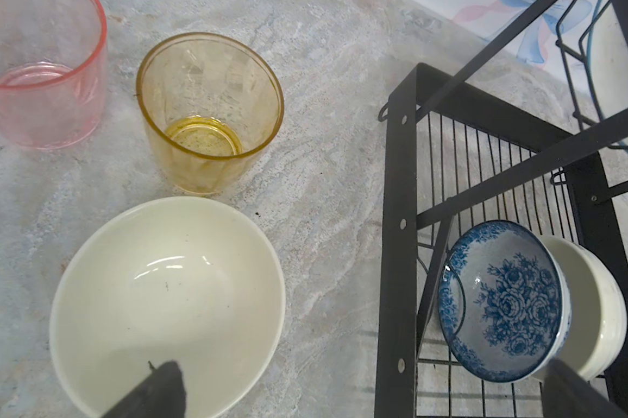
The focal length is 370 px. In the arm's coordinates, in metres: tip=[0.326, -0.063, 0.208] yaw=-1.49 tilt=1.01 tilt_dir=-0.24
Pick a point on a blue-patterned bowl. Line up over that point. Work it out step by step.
Blue-patterned bowl: pixel (504, 301)
Where the gripper would land: (248, 377)
Error right in the image ≈ 0.216 m
Error up in the image ≈ 0.052 m
Image right, in the arm's axes = (cos(yaw), sin(yaw)) = (cos(-1.49), sin(-1.49)) = (0.081, -0.997)
Image up, in the arm's axes = (-sin(yaw), cos(yaw)) = (0.997, 0.081)
Move = error right × image right + error up × image up = 0.216 × (0.081, -0.997) + 0.052 × (0.997, 0.081) = (0.069, -0.211) m
New position = tip + move = (0.326, -0.063) + (0.069, -0.211) = (0.395, -0.274) m
Length of the move = √(0.069² + (-0.211)²) = 0.222 m
Lined up before the move (within 0.02 m)? 0.222 ≥ 0.02, so no
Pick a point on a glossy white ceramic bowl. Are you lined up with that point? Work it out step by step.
Glossy white ceramic bowl: pixel (595, 342)
Where the gripper would land: (248, 377)
Error right in the image ≈ 0.238 m
Error up in the image ≈ 0.018 m
Image right, in the arm's axes = (cos(yaw), sin(yaw)) = (cos(-1.49), sin(-1.49)) = (0.081, -0.997)
Image up, in the arm's axes = (-sin(yaw), cos(yaw)) = (0.997, 0.081)
Move = error right × image right + error up × image up = 0.238 × (0.081, -0.997) + 0.018 × (0.997, 0.081) = (0.037, -0.236) m
New position = tip + move = (0.326, -0.063) + (0.037, -0.236) = (0.363, -0.299) m
Length of the move = √(0.037² + (-0.236)²) = 0.239 m
Lined up (within 0.02 m)? 0.239 ≥ 0.02, so no
